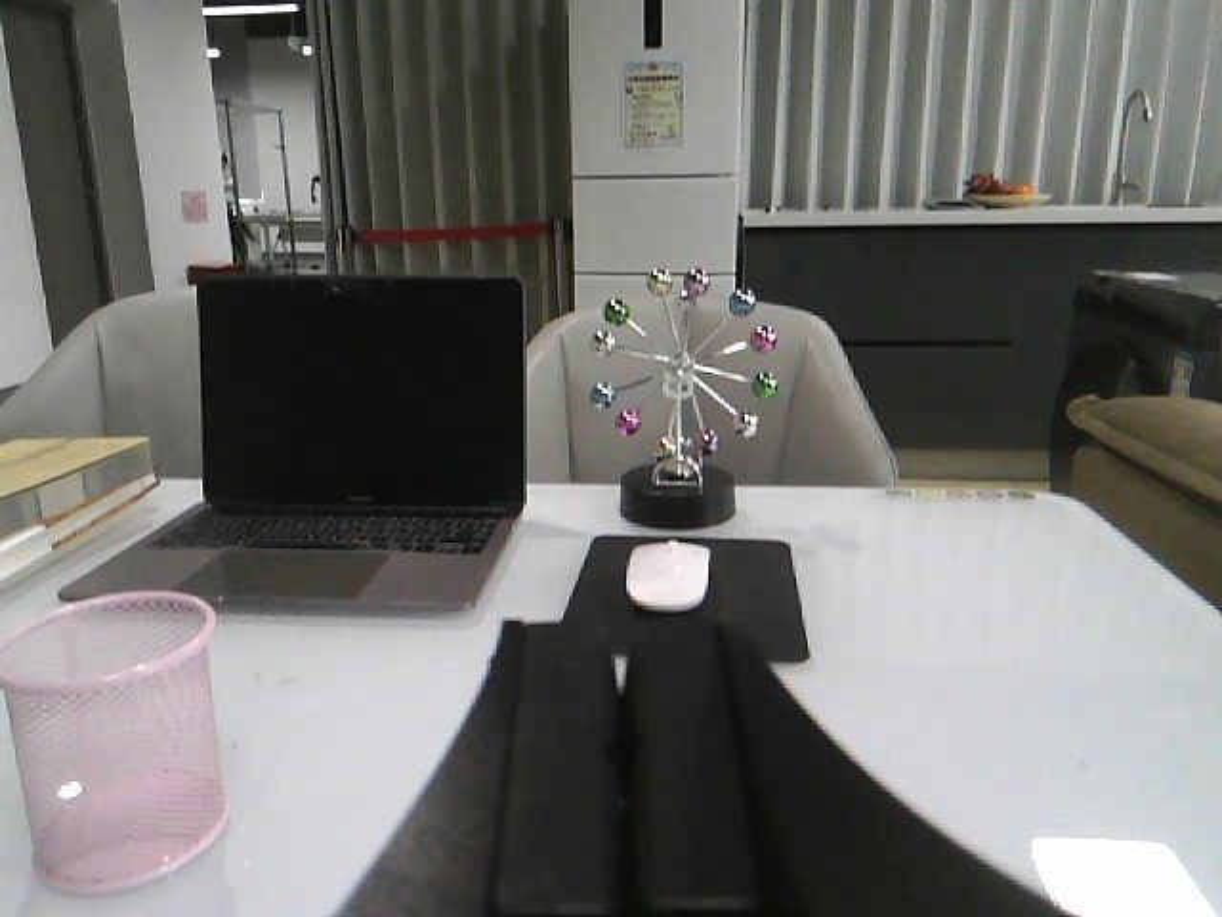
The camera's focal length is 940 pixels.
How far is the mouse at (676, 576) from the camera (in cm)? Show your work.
Real span ≈ 5.6 cm
Endpoints: (626, 573), (706, 578)
Apparent span = √((706 - 626)² + (578 - 573)²) = 80 px
Distance from the camera = focal length · real span / apparent span = 940 · 5.6 / 80 = 65.8 cm
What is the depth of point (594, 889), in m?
0.073
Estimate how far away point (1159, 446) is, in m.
1.415
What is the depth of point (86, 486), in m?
0.788
